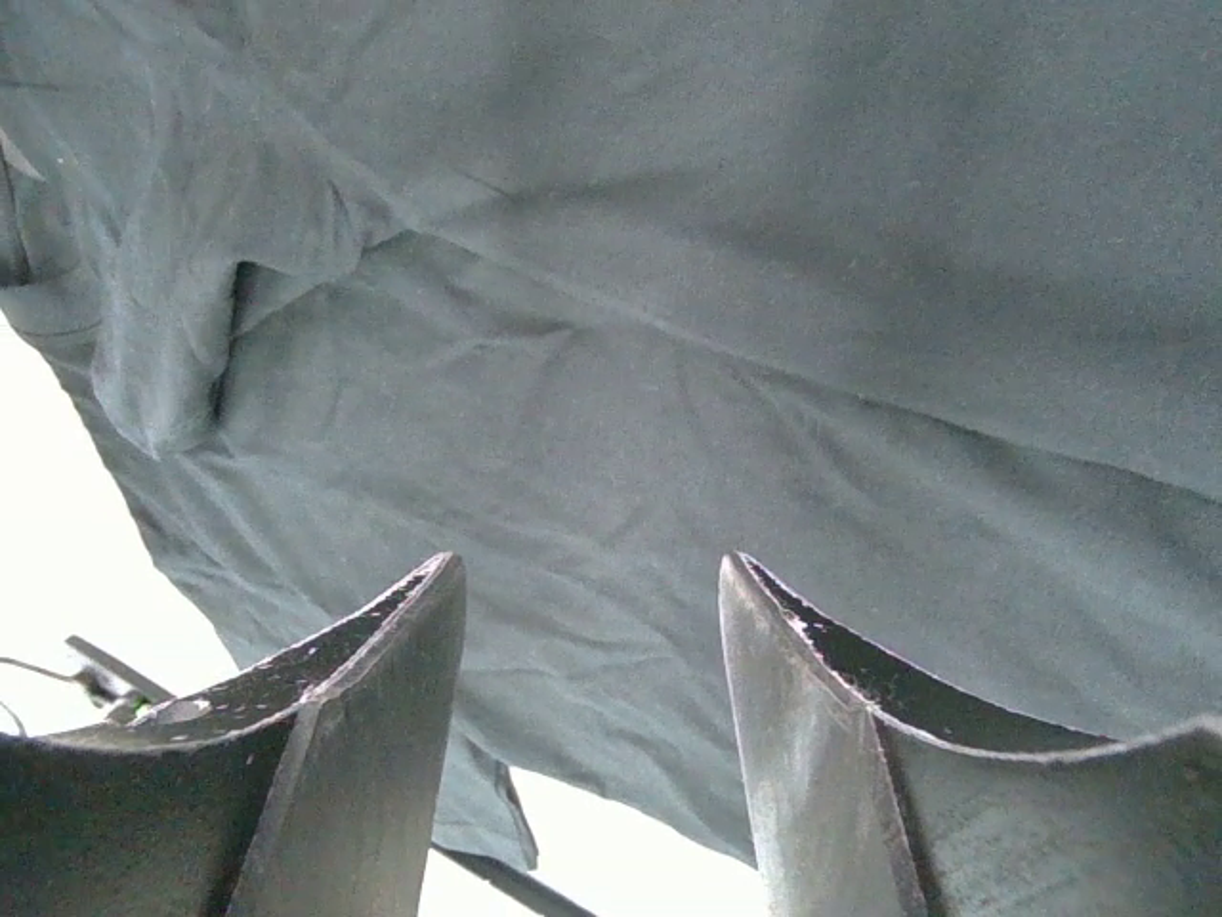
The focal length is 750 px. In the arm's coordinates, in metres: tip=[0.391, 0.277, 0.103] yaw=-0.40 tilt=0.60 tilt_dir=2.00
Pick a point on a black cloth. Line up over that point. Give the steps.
Black cloth: pixel (596, 297)
Where the gripper would land: (725, 415)
Offset right in the image ≈ -0.041 m
Offset up in the image ≈ 0.029 m
Image right, in the arm's axes = (cos(yaw), sin(yaw)) = (cos(-0.40), sin(-0.40)) = (0.921, -0.389)
Image up, in the arm's axes = (-sin(yaw), cos(yaw)) = (0.389, 0.921)
Move = offset right · image right + offset up · image up = -0.041 · (0.921, -0.389) + 0.029 · (0.389, 0.921) = (-0.026, 0.043) m
Goal = tip + move = (0.391, 0.277) + (-0.026, 0.043) = (0.365, 0.320) m
Distance to move = √((-0.026)² + 0.043²) = 0.050 m
Already lined up (within 0.02 m)? 0.050 ≥ 0.02, so no
